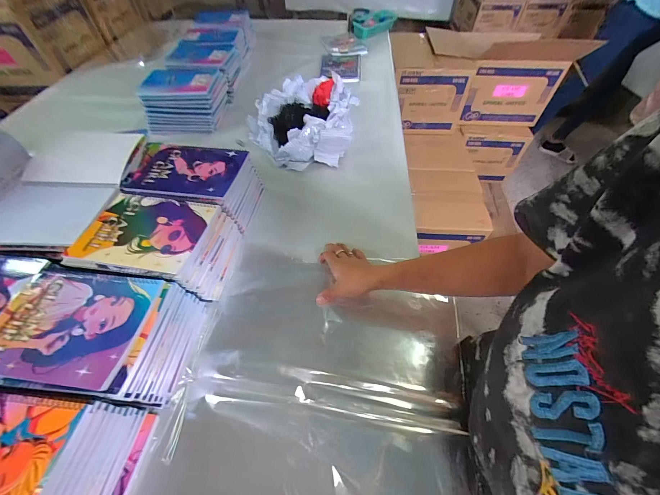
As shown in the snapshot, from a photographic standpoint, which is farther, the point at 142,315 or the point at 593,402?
the point at 142,315

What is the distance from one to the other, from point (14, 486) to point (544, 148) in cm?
260.3

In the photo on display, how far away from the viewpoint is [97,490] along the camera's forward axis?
1.077 ft

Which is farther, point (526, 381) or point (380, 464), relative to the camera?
point (380, 464)

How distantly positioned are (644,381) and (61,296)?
23.75 inches

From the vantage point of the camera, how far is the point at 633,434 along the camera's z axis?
0.16 meters

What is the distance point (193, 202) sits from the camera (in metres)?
0.51

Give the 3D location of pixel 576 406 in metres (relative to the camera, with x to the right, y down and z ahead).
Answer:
(0.163, 0.105, 0.189)

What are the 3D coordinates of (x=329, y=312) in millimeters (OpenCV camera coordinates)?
(-1, 114, 500)

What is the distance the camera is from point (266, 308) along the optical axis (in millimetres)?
500

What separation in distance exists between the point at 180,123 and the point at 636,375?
1.00m

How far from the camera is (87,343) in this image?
1.175ft

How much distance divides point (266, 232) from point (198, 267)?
190 mm

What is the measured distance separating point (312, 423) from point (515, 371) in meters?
0.27

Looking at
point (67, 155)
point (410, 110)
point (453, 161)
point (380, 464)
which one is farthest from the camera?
point (453, 161)

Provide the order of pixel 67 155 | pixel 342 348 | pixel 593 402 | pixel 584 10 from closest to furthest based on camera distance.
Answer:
pixel 593 402 < pixel 342 348 < pixel 67 155 < pixel 584 10

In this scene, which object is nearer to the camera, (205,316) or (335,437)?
(335,437)

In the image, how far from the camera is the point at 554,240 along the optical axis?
274 mm

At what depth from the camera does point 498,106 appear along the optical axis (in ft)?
4.35

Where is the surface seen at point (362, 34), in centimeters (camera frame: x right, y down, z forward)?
(14.2, -91.9, 123.7)

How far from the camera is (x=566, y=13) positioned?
180.3 cm

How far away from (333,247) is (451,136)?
1134 mm

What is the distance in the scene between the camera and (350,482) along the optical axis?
14.00 inches
